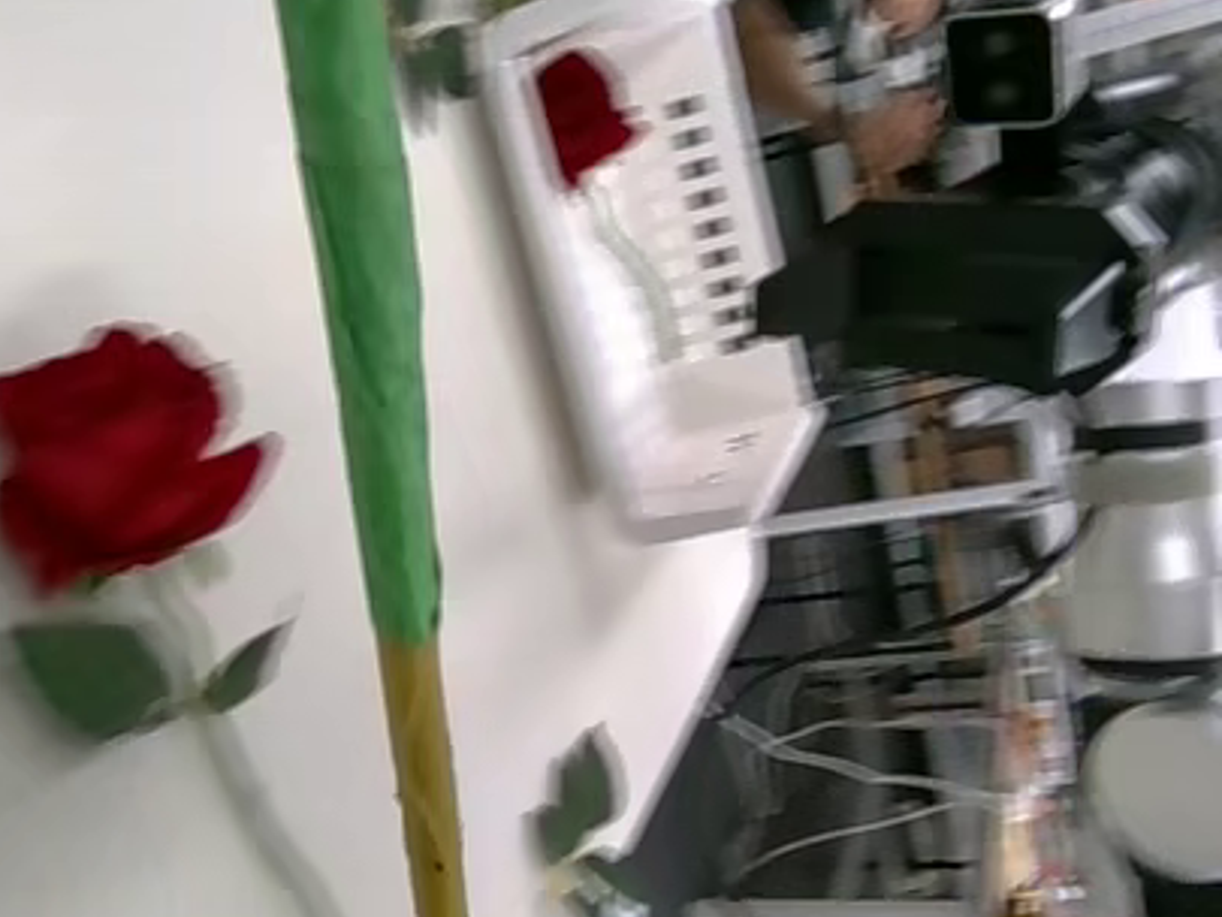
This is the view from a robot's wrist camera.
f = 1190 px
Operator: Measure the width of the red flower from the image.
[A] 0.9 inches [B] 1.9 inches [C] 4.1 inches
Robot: B
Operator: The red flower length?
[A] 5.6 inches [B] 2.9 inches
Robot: B
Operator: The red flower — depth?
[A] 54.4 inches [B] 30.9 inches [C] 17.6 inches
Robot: B
